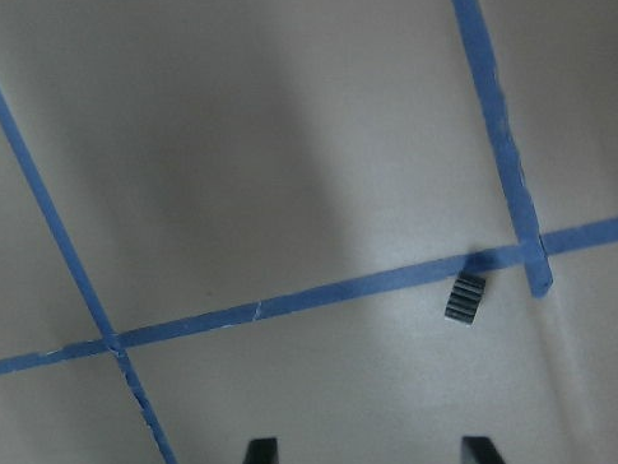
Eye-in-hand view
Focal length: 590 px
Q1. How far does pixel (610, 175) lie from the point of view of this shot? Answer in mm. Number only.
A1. 227

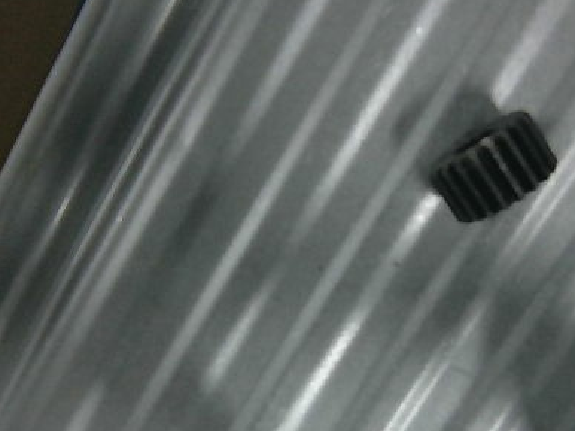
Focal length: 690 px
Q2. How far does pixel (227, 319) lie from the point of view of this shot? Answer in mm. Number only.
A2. 148

